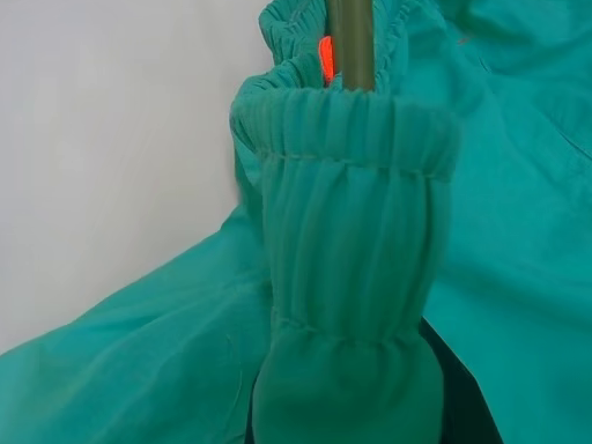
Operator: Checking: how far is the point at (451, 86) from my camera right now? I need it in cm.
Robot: Depth: 19 centimeters.
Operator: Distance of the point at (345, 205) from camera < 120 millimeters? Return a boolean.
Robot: True
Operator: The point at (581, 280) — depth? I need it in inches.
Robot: That's 5 inches.
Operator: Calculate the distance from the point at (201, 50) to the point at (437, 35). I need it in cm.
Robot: About 12 centimeters.
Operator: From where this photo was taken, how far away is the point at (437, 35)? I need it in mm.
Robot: Somewhere near 195 millimeters.
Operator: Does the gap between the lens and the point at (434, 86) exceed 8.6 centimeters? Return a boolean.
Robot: True
